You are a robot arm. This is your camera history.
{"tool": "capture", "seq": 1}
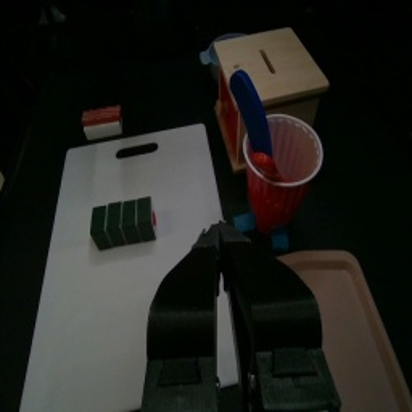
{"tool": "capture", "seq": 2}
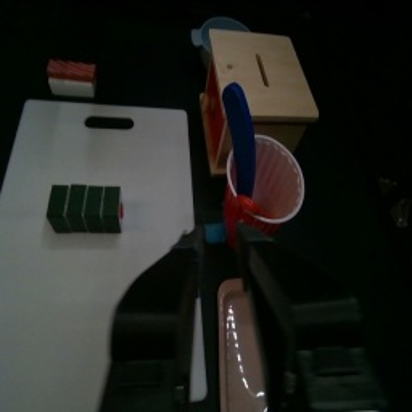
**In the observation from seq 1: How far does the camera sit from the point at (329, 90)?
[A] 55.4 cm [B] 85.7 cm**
A

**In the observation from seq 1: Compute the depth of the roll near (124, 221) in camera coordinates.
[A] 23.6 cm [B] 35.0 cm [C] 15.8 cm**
B

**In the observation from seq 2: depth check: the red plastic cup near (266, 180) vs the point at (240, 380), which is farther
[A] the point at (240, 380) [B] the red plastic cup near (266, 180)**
B

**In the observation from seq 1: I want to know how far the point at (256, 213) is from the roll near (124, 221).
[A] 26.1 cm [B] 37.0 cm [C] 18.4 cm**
C

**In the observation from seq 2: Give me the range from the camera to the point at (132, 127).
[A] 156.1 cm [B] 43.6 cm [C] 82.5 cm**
B

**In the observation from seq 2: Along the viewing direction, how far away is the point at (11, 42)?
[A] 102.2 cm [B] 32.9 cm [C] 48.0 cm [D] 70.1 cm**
C

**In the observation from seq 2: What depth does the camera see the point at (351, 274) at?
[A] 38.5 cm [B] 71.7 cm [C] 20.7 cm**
A

